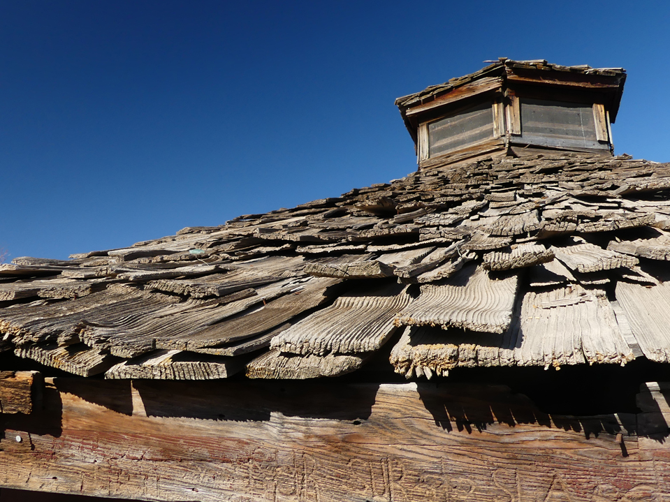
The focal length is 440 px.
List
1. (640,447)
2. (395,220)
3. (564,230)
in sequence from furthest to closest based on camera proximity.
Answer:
1. (395,220)
2. (564,230)
3. (640,447)

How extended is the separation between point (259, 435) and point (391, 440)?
59cm

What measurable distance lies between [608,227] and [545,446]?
4.51 ft

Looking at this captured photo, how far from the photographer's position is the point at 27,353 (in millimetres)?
2009

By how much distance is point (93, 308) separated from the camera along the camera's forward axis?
235 centimetres

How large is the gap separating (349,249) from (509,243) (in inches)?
37.1

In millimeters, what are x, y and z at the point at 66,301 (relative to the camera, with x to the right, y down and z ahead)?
(-1607, 306, 2630)

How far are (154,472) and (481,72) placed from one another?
615cm

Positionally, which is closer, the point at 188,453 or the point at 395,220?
the point at 188,453

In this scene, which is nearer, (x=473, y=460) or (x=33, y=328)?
(x=473, y=460)

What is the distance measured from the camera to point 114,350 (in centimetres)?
174

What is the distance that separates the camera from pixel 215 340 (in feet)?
5.56

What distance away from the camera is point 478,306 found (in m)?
1.67

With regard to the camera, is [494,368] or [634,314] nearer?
[634,314]

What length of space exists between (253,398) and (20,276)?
2655 mm

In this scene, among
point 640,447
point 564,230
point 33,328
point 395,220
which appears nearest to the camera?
point 640,447

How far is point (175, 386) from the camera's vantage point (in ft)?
6.87

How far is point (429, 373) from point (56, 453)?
2.07 m

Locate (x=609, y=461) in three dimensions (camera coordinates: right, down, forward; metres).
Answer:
(0.98, 0.75, 1.59)

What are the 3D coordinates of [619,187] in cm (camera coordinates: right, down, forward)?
(219, -49, 343)

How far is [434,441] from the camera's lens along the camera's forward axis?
175 cm

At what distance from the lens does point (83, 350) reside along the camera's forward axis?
198 centimetres

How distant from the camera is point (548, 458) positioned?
1.63 metres
